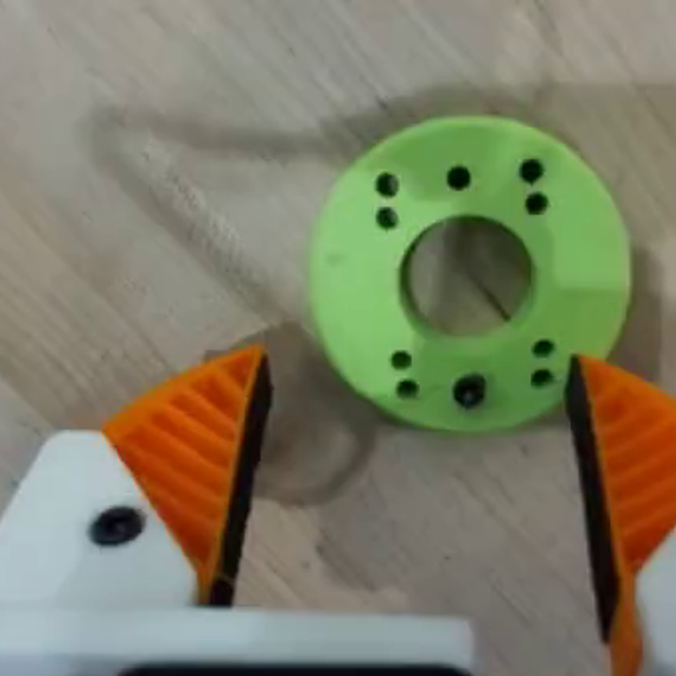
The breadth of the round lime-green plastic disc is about 91 mm.
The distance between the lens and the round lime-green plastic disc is 215 mm.
